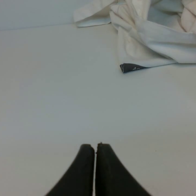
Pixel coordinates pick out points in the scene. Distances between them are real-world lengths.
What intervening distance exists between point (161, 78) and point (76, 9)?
0.274 meters

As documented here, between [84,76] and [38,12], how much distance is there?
0.235 m

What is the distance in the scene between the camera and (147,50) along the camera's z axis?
42.8 cm

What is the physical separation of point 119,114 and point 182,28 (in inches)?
10.53

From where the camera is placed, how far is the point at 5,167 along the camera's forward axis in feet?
0.909

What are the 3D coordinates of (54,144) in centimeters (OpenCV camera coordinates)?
(-5.4, 5.8, 30.0)

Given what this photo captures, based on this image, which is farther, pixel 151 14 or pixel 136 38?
pixel 151 14

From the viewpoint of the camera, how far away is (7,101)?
1.200ft

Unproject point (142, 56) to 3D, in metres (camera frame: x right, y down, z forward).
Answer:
(0.078, -0.072, 0.428)

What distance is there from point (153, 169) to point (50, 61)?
0.906 feet

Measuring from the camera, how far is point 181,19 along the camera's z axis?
0.507m

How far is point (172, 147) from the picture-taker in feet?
0.952

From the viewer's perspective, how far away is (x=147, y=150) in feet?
0.945

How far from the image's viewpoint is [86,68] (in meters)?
0.426

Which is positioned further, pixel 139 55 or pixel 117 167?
pixel 139 55

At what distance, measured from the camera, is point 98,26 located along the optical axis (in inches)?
21.64

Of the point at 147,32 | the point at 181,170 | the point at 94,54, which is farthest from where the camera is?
the point at 94,54
